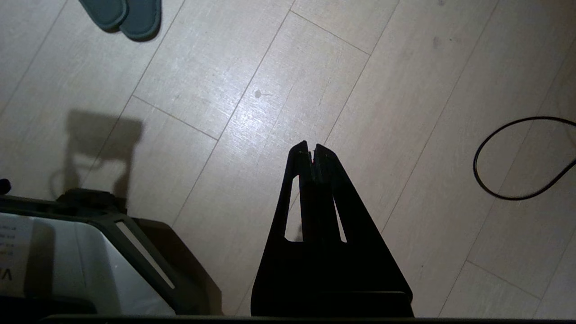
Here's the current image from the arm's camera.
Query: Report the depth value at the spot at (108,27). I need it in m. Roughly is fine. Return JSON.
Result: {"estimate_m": 0.57}
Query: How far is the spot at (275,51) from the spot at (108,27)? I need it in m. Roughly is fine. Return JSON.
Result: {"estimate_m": 0.33}
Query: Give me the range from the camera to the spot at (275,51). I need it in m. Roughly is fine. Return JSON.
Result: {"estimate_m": 0.61}
